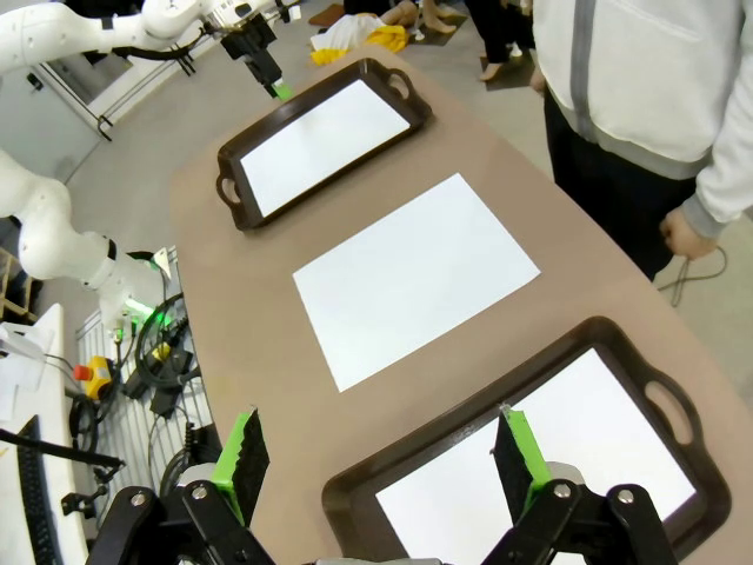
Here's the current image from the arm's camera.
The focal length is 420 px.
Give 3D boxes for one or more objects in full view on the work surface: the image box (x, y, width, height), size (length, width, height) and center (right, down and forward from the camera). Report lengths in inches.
1. brown serving tray: [322, 317, 409, 244], [16.8, 11.6, 1.0], [6.6, 9.2, 14.8] in

